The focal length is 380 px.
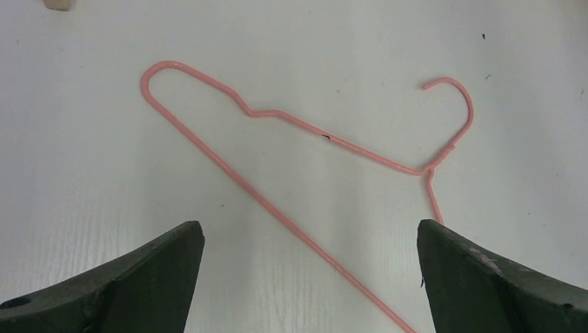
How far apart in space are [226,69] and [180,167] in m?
0.08

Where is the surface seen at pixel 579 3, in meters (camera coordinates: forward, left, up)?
(0.436, -0.342, 0.195)

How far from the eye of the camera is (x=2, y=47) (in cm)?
23.4

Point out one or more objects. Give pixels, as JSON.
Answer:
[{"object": "hanger", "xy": [330, 138]}]

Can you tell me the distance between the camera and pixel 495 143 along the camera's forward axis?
34.1 cm

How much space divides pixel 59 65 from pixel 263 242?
0.552ft

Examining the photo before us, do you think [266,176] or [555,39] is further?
[555,39]

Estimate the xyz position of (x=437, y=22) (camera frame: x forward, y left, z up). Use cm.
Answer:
(35.2, -13.5, 13.6)

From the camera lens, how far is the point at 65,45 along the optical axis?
245mm

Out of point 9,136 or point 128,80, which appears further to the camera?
point 128,80

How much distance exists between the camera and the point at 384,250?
28.0cm

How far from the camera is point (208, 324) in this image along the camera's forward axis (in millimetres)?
231

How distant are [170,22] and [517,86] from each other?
32.8 centimetres

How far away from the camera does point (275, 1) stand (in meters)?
0.30

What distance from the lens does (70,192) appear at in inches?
8.89

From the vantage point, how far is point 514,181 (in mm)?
338

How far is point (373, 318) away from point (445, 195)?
12.0 centimetres

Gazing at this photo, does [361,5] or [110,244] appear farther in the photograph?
[361,5]
